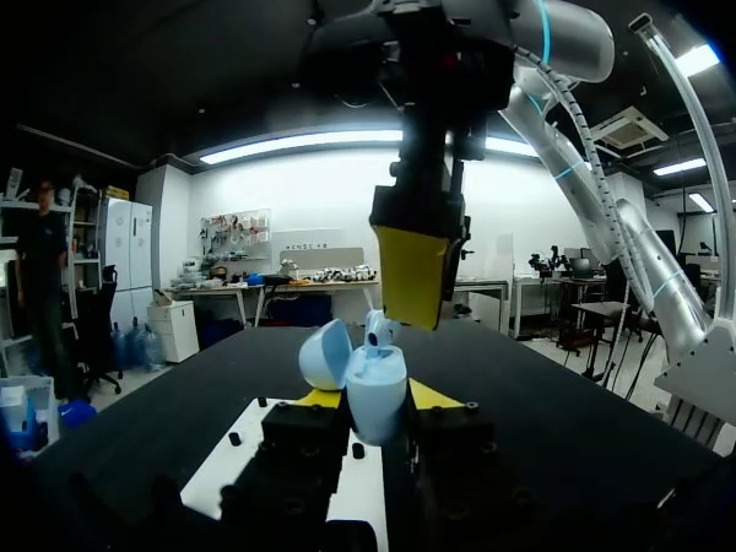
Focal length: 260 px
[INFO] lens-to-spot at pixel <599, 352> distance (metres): 1.72
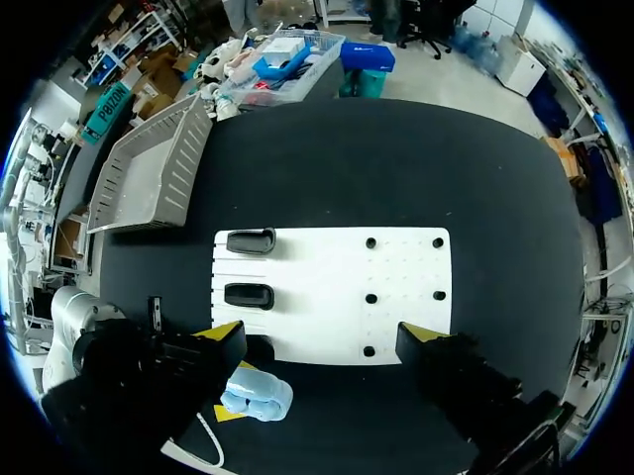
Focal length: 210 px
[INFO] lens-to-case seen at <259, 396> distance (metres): 0.10
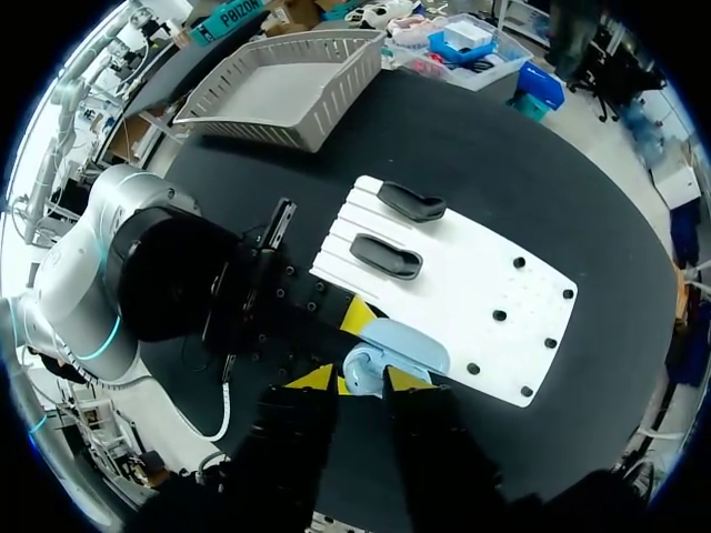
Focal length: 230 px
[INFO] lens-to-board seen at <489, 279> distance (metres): 0.22
